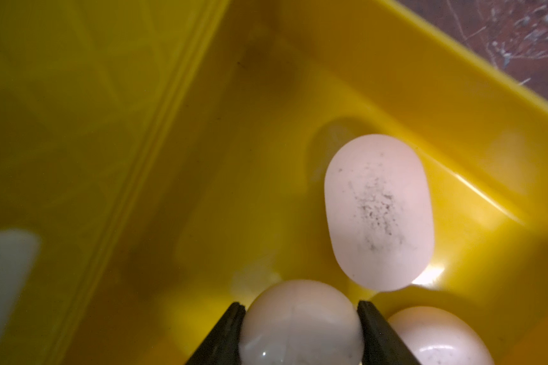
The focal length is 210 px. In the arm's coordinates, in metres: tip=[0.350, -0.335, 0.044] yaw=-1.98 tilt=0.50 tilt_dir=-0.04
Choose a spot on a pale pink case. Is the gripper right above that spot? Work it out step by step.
Pale pink case: pixel (301, 333)
Spot straight below the gripper: (300, 309)
Gap right in the picture ≈ 0.005 m
Gap up in the picture ≈ 0.004 m
Picture right, in the arm's axes = (cos(yaw), sin(yaw)) = (cos(-1.98), sin(-1.98)) = (-0.398, -0.917)
Picture up, in the arm's axes = (-sin(yaw), cos(yaw)) = (0.917, -0.398)
Move = gap right * picture right + gap up * picture up = 0.005 * (-0.398, -0.917) + 0.004 * (0.917, -0.398) = (0.002, -0.006) m
Goal = tip + move = (0.350, -0.335) + (0.002, -0.006) = (0.352, -0.341) m
Distance to move = sqrt(0.002^2 + (-0.006)^2) = 0.006 m
Lined up (within 0.02 m)? 0.006 < 0.02, so yes
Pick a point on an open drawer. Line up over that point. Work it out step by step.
Open drawer: pixel (424, 98)
Spot straight below the gripper: (300, 309)
Gap right in the picture ≈ 0.046 m
Gap up in the picture ≈ 0.079 m
Picture right, in the arm's axes = (cos(yaw), sin(yaw)) = (cos(-1.98), sin(-1.98)) = (-0.398, -0.917)
Picture up, in the arm's axes = (-sin(yaw), cos(yaw)) = (0.917, -0.398)
Move = gap right * picture right + gap up * picture up = 0.046 * (-0.398, -0.917) + 0.079 * (0.917, -0.398) = (0.054, -0.074) m
Goal = tip + move = (0.350, -0.335) + (0.054, -0.074) = (0.404, -0.409) m
Distance to move = sqrt(0.054^2 + (-0.074)^2) = 0.092 m
Lined up to begin with (within 0.02 m)? 0.092 >= 0.02, so no
